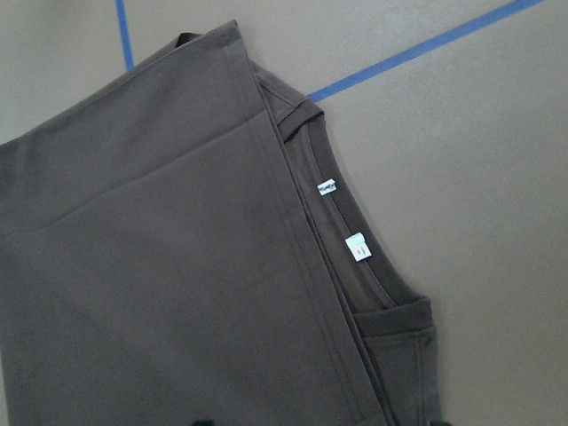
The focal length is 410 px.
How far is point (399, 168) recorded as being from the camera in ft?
1.02

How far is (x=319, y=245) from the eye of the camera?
31.5 centimetres

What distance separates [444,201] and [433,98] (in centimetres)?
8.2

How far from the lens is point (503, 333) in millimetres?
261

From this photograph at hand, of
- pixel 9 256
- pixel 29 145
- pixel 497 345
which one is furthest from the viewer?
pixel 29 145

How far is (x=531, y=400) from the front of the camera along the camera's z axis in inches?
9.74

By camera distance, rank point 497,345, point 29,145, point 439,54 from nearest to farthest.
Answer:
point 497,345, point 439,54, point 29,145

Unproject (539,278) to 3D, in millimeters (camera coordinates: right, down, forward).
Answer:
(163, 43, 263)

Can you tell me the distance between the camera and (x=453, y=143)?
0.992 feet

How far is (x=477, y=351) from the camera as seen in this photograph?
10.38 inches

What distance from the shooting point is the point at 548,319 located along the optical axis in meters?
0.26

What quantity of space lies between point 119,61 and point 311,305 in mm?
336

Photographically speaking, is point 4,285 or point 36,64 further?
point 36,64

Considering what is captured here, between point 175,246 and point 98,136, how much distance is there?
15.9 cm

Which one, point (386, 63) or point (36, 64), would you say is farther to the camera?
point (36, 64)

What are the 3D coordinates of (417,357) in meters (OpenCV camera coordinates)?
(0.088, 0.097, 0.273)

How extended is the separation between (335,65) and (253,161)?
0.11 m

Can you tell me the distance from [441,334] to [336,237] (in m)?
0.10

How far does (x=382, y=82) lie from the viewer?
1.093 ft

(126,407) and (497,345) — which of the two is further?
(126,407)

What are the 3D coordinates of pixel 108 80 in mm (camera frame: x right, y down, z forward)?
(-190, -141, 441)

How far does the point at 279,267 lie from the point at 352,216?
0.228 feet

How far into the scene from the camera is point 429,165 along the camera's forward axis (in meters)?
0.30
